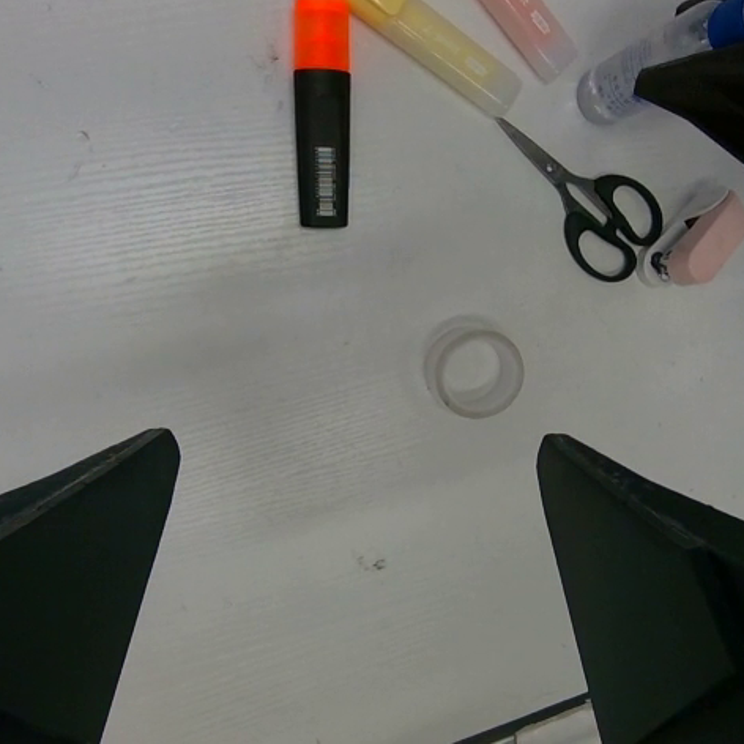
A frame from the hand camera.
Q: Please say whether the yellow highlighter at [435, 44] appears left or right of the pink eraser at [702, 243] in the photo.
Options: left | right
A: left
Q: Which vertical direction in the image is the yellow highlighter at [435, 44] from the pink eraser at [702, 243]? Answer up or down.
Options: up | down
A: up
